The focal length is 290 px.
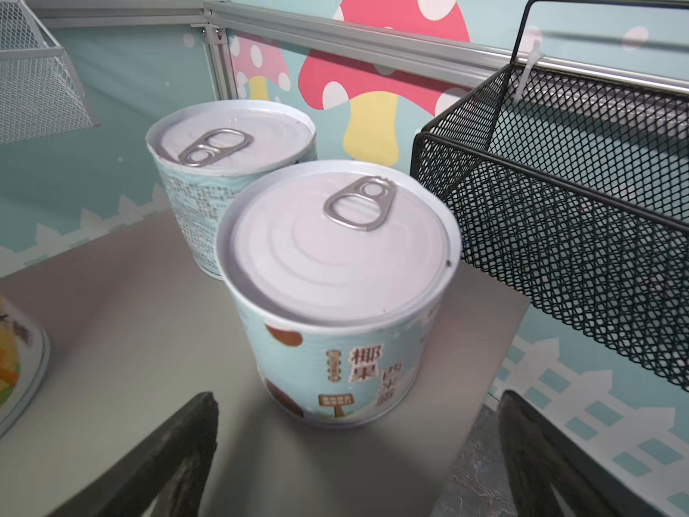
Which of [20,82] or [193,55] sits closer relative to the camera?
[20,82]

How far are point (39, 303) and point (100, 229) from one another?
53.3 cm

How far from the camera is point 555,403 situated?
0.415 metres

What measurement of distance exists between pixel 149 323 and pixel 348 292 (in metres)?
0.111

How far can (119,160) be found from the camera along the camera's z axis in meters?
0.535

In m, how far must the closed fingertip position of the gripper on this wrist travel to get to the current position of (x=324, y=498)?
0.027

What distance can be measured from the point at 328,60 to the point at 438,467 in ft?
1.523

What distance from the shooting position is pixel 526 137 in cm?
27.3

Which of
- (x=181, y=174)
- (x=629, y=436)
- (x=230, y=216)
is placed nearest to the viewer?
(x=230, y=216)

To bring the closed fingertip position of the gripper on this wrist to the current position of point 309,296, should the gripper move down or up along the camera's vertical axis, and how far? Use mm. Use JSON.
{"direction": "up", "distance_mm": 38}

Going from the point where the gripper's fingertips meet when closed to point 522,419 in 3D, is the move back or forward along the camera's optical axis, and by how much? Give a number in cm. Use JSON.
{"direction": "back", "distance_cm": 1.7}

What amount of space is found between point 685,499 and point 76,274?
649 mm

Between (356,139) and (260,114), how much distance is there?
0.315 m

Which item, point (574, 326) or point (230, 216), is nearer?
point (230, 216)

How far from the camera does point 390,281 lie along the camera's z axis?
0.078 m

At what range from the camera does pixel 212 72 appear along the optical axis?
0.570 meters

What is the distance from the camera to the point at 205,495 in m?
0.097

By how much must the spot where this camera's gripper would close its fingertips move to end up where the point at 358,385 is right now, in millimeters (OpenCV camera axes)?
(1, -11, -7)

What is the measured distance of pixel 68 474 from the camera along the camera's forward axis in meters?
0.100

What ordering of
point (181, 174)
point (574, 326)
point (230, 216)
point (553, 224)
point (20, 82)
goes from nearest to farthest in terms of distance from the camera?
point (230, 216) < point (181, 174) < point (553, 224) < point (574, 326) < point (20, 82)

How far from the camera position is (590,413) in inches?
15.06

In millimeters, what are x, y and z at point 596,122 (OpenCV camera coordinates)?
(209, -106, 226)

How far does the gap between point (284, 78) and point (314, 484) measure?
53.9 cm

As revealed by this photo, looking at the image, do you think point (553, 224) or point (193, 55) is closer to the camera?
point (553, 224)

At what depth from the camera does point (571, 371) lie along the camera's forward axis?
1.229 feet

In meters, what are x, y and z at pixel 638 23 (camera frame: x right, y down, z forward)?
(0.226, -0.169, 0.205)

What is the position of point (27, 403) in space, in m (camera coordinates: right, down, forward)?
(-0.117, 0.050, 0.114)
